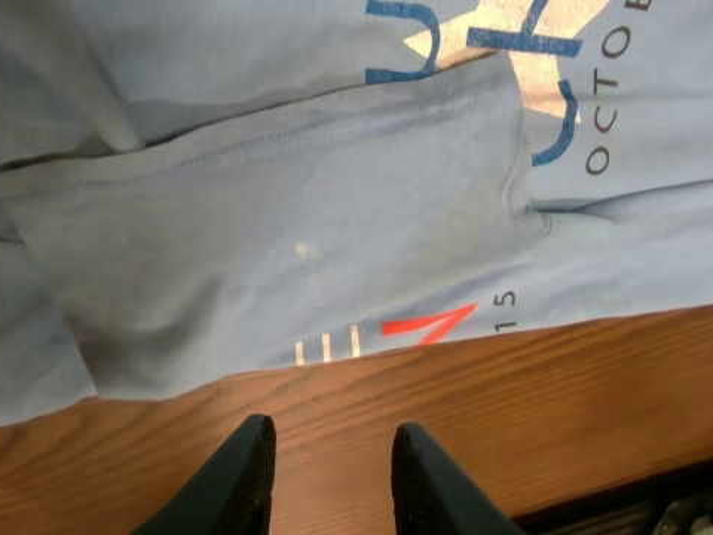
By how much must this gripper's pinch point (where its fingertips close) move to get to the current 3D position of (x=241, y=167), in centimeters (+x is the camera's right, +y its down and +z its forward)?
(-4.3, -7.5, 10.2)

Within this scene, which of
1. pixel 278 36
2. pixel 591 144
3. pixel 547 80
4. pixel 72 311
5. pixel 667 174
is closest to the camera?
pixel 278 36

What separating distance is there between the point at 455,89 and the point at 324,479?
0.245 m

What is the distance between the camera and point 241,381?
0.823 ft

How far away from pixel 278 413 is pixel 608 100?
0.236 m

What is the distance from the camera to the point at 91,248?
0.193m

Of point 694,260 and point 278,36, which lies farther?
point 694,260

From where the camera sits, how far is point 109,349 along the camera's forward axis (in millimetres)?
208

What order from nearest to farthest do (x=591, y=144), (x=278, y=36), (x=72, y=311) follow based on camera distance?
1. (x=278, y=36)
2. (x=72, y=311)
3. (x=591, y=144)

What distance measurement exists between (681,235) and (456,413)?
179mm

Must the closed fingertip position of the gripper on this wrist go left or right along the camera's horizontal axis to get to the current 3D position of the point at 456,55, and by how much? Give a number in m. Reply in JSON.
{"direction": "right", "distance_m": 0.047}

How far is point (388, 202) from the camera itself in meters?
0.227

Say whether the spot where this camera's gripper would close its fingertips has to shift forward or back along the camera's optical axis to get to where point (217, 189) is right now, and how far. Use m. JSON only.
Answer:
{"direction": "forward", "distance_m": 0.103}

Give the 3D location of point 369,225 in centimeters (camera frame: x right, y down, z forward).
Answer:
(0.6, -2.0, 23.0)

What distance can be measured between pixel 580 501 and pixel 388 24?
1.432ft

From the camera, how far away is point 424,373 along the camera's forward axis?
29.1 centimetres

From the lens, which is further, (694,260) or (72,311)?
(694,260)

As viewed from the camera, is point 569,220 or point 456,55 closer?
point 456,55

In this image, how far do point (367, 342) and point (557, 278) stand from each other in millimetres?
116

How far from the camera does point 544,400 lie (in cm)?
34.3

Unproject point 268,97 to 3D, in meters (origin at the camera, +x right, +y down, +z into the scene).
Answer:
(-0.035, -0.067, 0.187)

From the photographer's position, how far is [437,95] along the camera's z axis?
20.9 centimetres

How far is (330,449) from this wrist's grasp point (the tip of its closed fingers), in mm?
218

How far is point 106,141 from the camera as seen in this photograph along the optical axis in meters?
0.176

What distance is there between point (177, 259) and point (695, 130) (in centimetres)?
27.7

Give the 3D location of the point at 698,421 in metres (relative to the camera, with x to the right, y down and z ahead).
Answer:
(0.300, 0.135, 0.432)

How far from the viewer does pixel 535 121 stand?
0.231m
